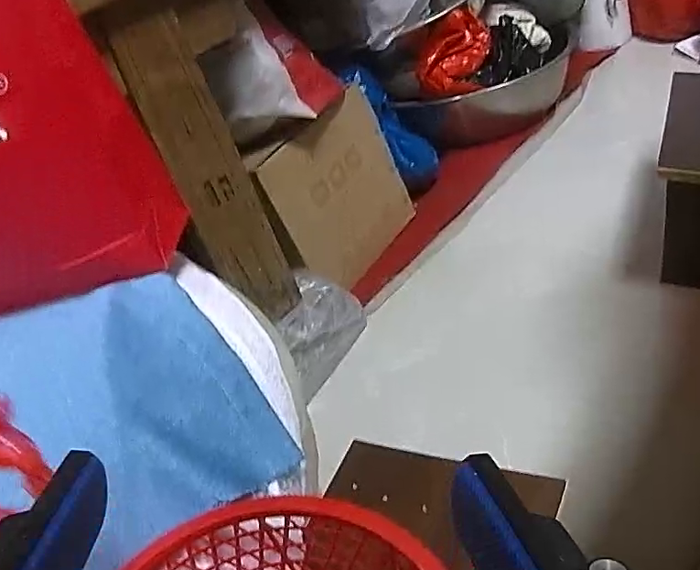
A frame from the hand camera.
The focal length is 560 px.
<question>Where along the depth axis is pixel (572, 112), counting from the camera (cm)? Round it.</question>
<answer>approximately 128 cm</answer>
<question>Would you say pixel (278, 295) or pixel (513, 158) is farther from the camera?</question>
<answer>pixel (513, 158)</answer>
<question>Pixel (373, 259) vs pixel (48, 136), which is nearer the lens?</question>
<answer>pixel (48, 136)</answer>
